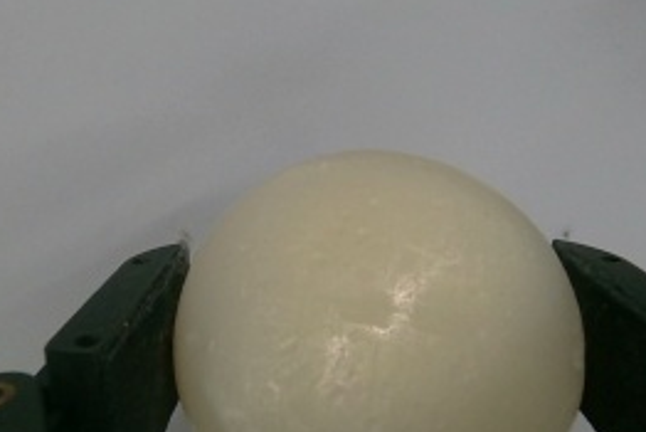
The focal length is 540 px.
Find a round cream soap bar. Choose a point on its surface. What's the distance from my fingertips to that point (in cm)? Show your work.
Where the fingertips would meet: pixel (361, 277), depth ~ 11.2 cm
Round cream soap bar: pixel (380, 322), depth ~ 7.3 cm
Ahead = object depth - fingertip depth = 7.3 - 11.2 = -3.9 cm
Right of the fingertips ~ -0.1 cm
Down from the fingertips ~ 0.4 cm
Distance = sqrt(ahead**2 + right**2 + down**2) = sqrt((-3.9)**2 + (-0.1)**2 + 0.4**2) = 3.9 cm
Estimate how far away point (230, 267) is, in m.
0.081
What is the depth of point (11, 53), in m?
0.166
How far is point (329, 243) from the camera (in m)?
0.079
